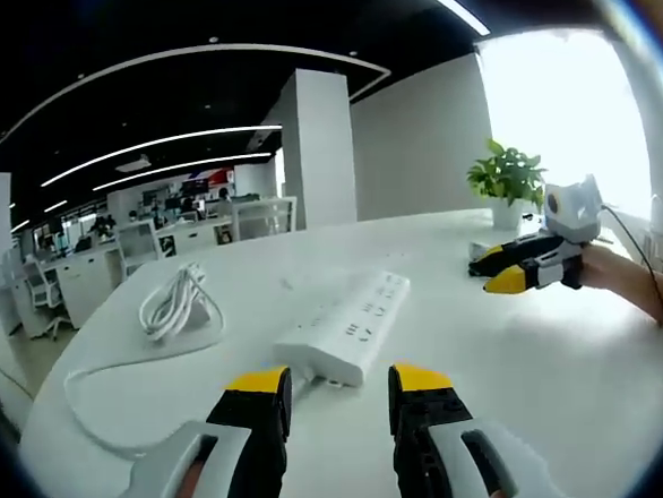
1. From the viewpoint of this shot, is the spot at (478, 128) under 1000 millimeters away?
Nope.
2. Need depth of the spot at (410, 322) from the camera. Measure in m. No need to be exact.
Roughly 0.26 meters.
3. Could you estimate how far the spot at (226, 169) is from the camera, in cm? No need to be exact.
Roughly 474 centimeters.
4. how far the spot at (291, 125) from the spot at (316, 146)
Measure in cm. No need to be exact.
Roughly 46 centimeters.
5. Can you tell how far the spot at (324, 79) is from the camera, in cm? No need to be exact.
Roughly 255 centimeters.
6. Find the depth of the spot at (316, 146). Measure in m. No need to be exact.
Roughly 2.65 meters.
